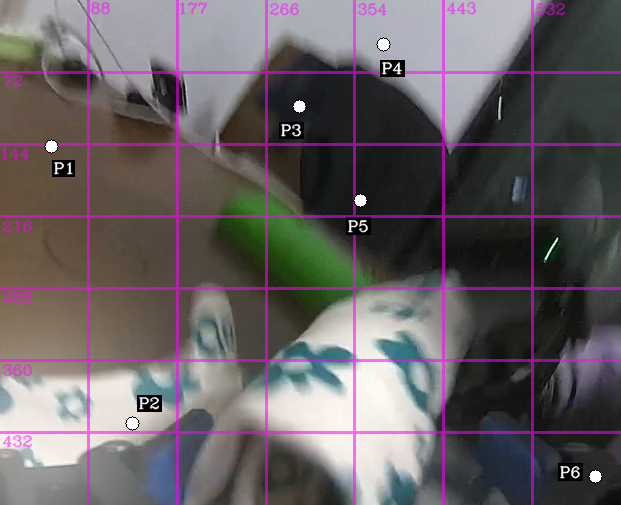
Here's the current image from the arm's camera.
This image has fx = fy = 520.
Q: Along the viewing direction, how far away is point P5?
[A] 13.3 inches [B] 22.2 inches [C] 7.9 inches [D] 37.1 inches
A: [D]
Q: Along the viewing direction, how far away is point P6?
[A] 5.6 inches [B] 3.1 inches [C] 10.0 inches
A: [B]
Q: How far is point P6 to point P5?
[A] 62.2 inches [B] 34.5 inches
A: [B]
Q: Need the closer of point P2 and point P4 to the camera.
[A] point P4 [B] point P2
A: [B]
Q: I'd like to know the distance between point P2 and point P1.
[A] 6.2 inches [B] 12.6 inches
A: [B]
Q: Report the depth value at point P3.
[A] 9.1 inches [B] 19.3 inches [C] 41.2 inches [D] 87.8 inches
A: [C]
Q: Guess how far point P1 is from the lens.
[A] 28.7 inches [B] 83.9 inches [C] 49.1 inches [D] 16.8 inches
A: [D]
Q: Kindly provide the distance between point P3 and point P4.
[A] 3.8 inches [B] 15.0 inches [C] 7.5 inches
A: [B]
